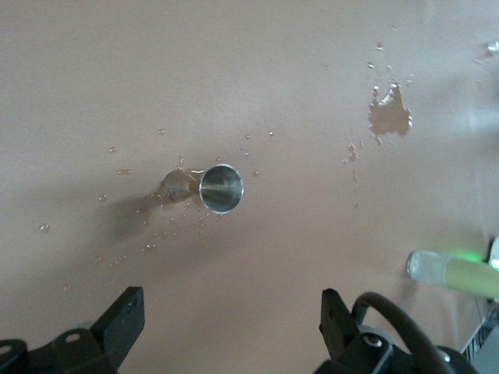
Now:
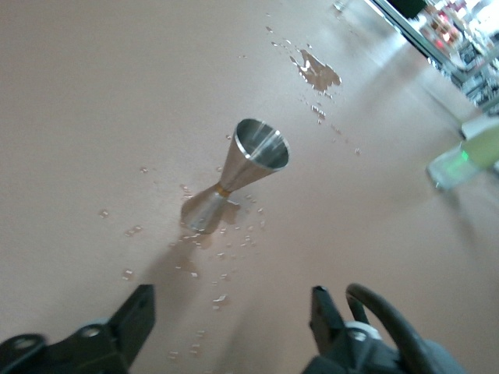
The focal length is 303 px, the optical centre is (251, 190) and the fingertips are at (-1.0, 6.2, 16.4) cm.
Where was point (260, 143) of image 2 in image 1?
[226, 185]
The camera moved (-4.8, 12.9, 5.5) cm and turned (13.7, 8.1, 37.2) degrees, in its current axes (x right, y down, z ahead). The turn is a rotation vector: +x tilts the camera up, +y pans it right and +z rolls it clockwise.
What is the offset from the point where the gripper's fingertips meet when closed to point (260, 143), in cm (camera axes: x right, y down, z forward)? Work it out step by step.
In image 1: (226, 185)
Lens distortion: small
Corrected for the turn = (226, 185) rotated by (-13.7, -8.1, -37.2) degrees = (209, 285)
Shift in y = 285 − 143 = 142 px
Pixels from centre = 285 − 190 = 95 px
Depth = (focal length × move down − pixels from centre × move ahead) ÷ shift = (303 × 12.9 − 95 × 5.5) ÷ 142 = (3908.7 − 522.5) ÷ 142 = 3386.2 ÷ 142 = 23.8 cm
Right of the camera = (x − centre x) × depth ÷ focal length = (260 − 251) × 23.8 ÷ 303 = 0.7 cm
Down from the camera = (y − centre y) × depth ÷ focal length = (143 − 190) × 23.8 ÷ 303 = -3.7 cm
Offset = (right, down, depth) − fingertips = (0.7, -3.7, 23.8) − (-1.0, 6.2, 16.4) = (1.7, -9.9, 7.4) cm
Between the fingers? no
